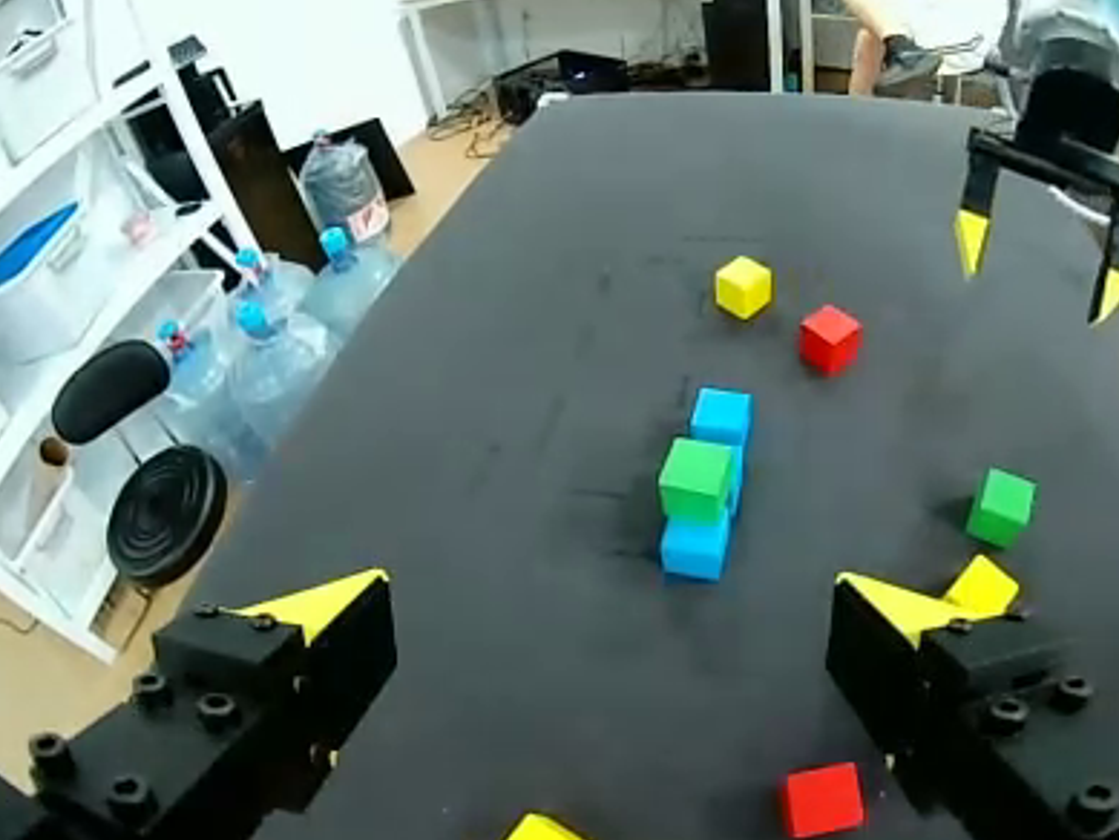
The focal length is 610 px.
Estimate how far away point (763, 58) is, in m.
2.251
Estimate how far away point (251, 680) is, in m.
0.061
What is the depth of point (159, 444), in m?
1.060
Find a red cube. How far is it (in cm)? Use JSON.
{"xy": [821, 795], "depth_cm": 19.4}
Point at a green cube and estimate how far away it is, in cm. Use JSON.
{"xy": [700, 470], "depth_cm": 29.1}
